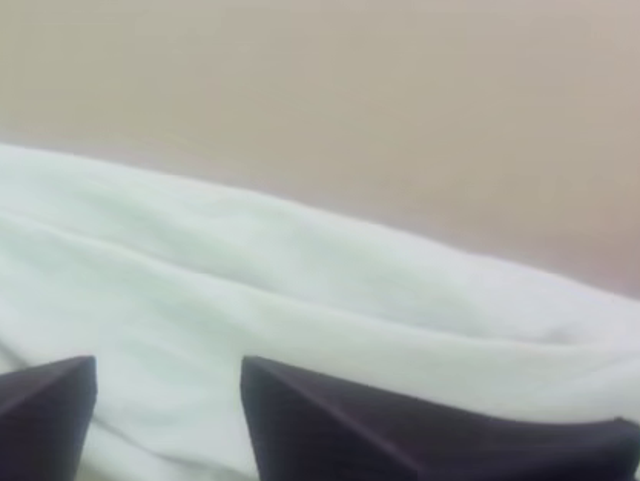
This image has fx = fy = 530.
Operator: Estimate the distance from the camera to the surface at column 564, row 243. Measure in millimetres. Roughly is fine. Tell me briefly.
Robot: It's 252 millimeters away.
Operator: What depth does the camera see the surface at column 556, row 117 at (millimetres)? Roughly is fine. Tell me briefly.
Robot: 262 millimeters or so.
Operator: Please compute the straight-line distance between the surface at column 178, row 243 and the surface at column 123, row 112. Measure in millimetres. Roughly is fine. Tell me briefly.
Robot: Straight line: 95 millimeters.
